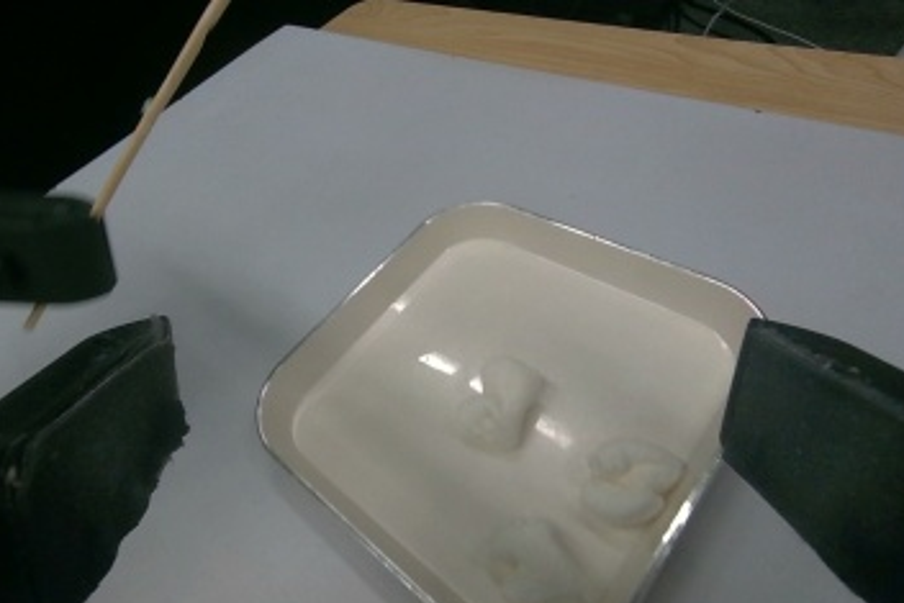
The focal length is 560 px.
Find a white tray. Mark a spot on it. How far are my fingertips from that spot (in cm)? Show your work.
Where the fingertips would meet: pixel (435, 350), depth ≈ 11.2 cm
White tray: pixel (499, 286), depth ≈ 24.9 cm
Ahead = object depth - fingertip depth = 24.9 - 11.2 = 13.7 cm
Right of the fingertips ≈ 4.0 cm
Down from the fingertips ≈ -1.9 cm
Straight-line distance = √(ahead² + right² + down²) = √(13.7² + 4.0² + (-1.9)²) = 14.4 cm
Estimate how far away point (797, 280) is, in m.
0.21
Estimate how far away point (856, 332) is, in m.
0.20
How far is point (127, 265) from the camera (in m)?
0.34
